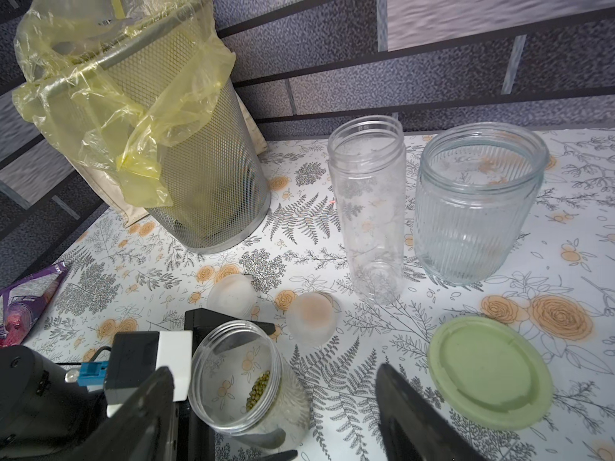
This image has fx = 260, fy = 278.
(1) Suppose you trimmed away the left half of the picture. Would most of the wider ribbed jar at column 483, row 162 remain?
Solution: yes
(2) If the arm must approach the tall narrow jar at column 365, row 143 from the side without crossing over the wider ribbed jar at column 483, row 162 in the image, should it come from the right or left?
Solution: left
